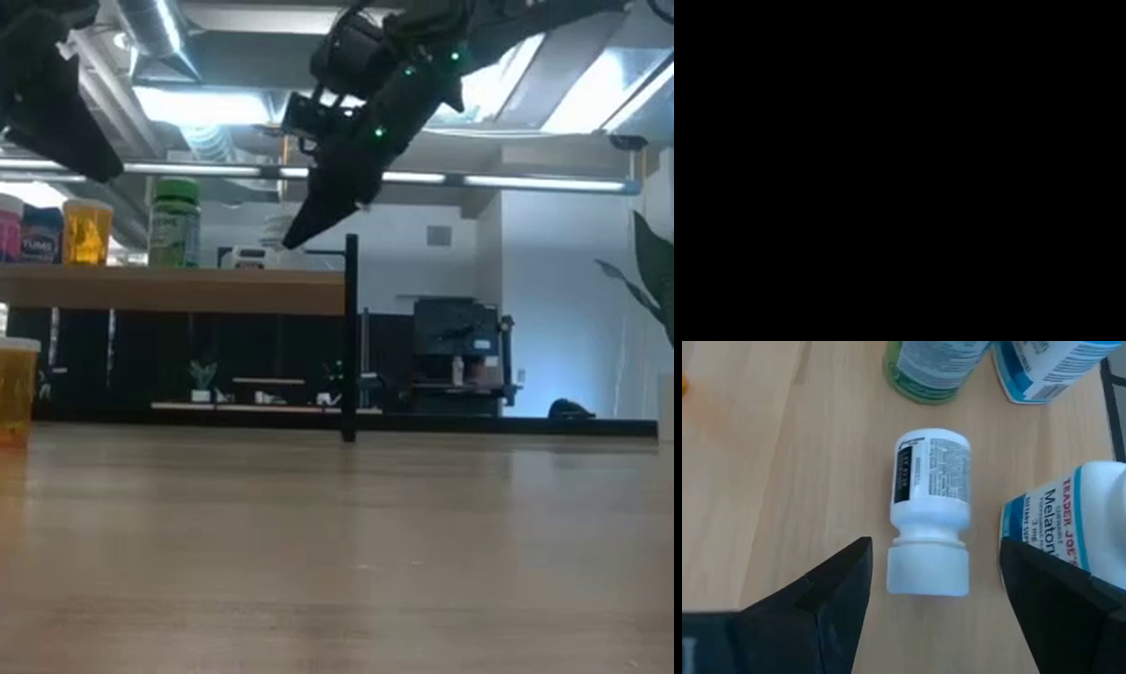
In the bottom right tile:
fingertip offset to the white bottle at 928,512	Left by 0.1 centimeters, then up by 1.4 centimeters, then forward by 0.9 centimeters.
